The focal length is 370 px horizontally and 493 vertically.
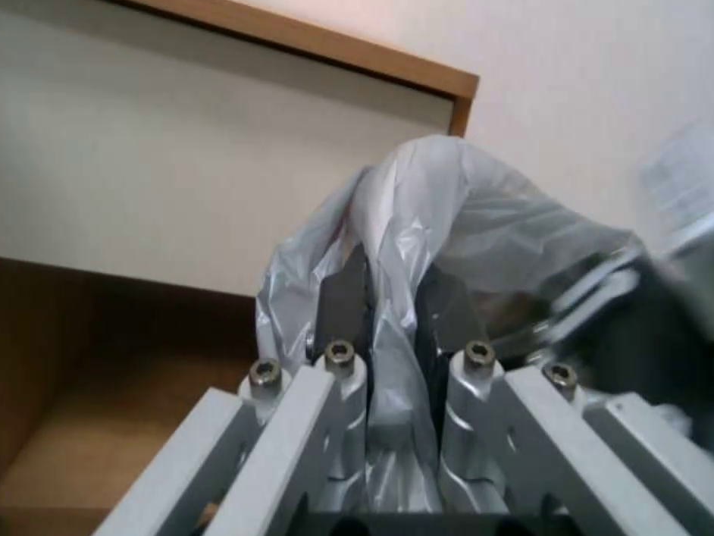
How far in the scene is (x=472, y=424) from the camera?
0.093 meters

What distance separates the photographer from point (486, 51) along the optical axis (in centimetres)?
56.0

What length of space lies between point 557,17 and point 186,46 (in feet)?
1.809

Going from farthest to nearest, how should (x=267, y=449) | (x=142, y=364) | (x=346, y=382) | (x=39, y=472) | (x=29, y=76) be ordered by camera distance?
(x=142, y=364)
(x=39, y=472)
(x=29, y=76)
(x=346, y=382)
(x=267, y=449)

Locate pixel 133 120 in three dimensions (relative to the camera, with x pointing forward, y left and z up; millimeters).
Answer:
(236, 144, 71)

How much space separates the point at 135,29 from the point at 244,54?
0.208 feet

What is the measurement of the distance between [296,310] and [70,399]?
1.545 feet

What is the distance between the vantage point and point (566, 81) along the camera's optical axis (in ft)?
1.910

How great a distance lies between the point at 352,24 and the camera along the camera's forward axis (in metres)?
0.534

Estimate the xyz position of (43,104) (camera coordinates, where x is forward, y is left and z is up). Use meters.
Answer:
(0.229, 0.196, 0.077)

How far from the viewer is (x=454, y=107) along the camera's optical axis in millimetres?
252

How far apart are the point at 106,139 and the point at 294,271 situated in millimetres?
177

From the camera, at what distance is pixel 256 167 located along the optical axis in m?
0.254

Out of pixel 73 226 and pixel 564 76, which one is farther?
pixel 564 76

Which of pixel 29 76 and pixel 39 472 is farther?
pixel 39 472

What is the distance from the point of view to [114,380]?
491 mm

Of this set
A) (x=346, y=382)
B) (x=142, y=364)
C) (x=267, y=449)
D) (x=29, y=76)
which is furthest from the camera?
(x=142, y=364)

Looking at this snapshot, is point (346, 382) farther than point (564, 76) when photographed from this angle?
No

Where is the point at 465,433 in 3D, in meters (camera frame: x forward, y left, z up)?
(0.094, -0.028, -0.032)

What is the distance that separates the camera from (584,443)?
0.069 metres

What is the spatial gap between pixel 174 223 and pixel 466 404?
0.235 m

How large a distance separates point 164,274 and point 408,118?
0.196 m

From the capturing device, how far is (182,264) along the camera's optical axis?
27.3 centimetres
